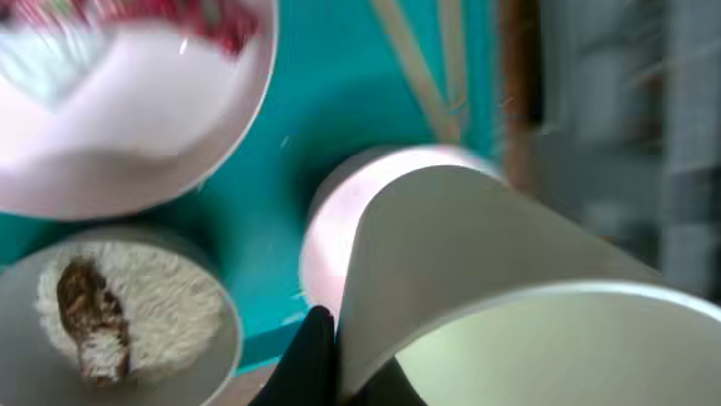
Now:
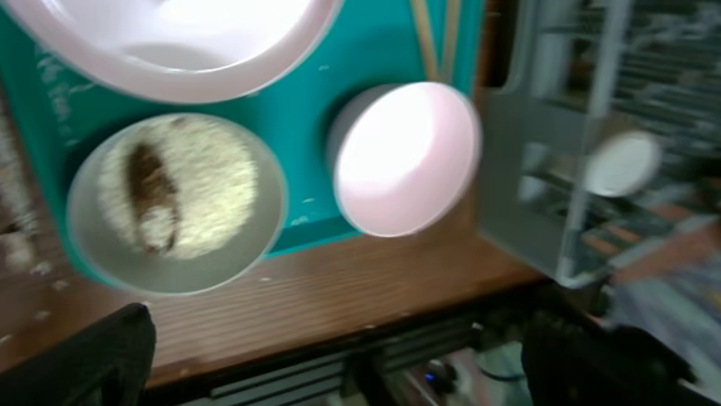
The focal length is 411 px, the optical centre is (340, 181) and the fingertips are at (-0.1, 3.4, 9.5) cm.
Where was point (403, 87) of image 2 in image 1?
[386, 158]
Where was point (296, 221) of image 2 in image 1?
[287, 319]
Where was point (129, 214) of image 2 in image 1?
[71, 342]
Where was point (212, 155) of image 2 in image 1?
[159, 265]
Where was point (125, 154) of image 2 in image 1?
[57, 275]
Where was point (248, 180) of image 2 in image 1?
[209, 287]
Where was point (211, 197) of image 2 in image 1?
[167, 310]
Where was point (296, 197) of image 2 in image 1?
[282, 292]
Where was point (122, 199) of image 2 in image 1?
[61, 326]
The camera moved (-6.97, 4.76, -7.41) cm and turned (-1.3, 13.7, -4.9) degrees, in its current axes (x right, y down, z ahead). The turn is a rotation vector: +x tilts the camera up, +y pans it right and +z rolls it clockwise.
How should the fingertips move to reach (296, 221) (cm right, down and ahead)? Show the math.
Match in image 1: (287, 319)
Lens distortion: small
Without the rotation = (287, 319) rotated by (1.3, -13.7, 4.9) degrees = (170, 308)
Shift in x = 170 - 296 = -126 px
Pixels from centre = 170 - 340 = -170 px
Depth = (focal length * move right - pixels from centre * move ahead) / shift = (411 * (-6.97) - (-170) * (-7.41)) / (-126) = (-2864.67 - 1259.7) / (-126) = -4124.37 / (-126) = 32.7 cm
Right of the camera = (x - centre x) * depth / focal length = (296 - 340) * 32.7 / 411 = -3.5 cm
Down from the camera = (y - centre y) * depth / focal length = (221 - 181) * 32.7 / 411 = 3.2 cm
From the fingertips = (right, down, depth) - fingertips = (-3.5, 3.2, 32.7) - (-0.1, 3.4, 9.5) = (-3.4, -0.2, 23.2) cm
Would the fingertips close on that exact spot? no
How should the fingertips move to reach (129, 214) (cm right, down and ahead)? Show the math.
Match in image 1: (71, 342)
Lens distortion: small
Without the rotation = (71, 342) rotated by (1.3, -13.7, 4.9) degrees = (-112, 333)
Shift in x = -112 - 129 = -241 px
Pixels from centre = -112 - 340 = -452 px
Depth = (focal length * move right - pixels from centre * move ahead) / shift = (411 * (-6.97) - (-452) * (-7.41)) / (-241) = (-2864.67 - 3349.32) / (-241) = -6213.99 / (-241) = 25.8 cm
Right of the camera: about -13.4 cm
Down from the camera: about 2.1 cm
From the fingertips = (right, down, depth) - fingertips = (-13.4, 2.1, 25.8) - (-0.1, 3.4, 9.5) = (-13.3, -1.3, 16.3) cm
Would the fingertips close on that exact spot? no
